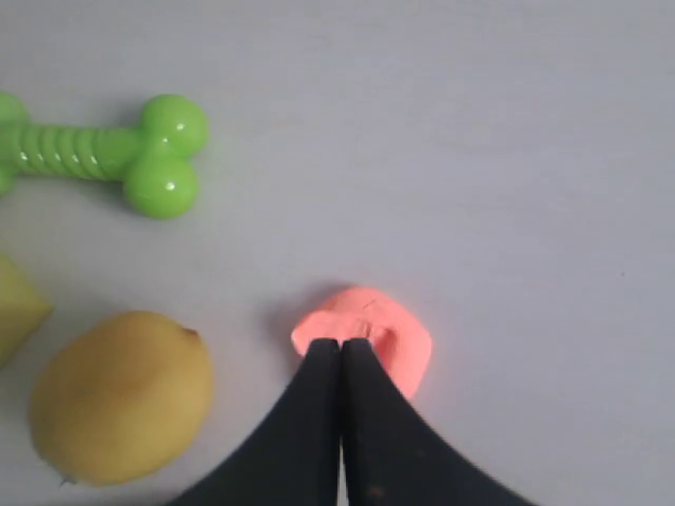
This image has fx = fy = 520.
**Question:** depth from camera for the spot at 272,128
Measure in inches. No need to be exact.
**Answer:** Estimated at 10 inches.

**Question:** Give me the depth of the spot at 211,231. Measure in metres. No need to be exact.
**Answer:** 0.25 metres, roughly.

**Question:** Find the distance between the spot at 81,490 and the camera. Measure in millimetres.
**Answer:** It's roughly 236 millimetres from the lens.

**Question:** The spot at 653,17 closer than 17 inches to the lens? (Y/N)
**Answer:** Y

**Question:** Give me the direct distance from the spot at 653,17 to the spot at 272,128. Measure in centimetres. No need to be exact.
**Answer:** That's roughly 18 centimetres.

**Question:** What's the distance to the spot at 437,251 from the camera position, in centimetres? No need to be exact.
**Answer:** I'd say 22 centimetres.

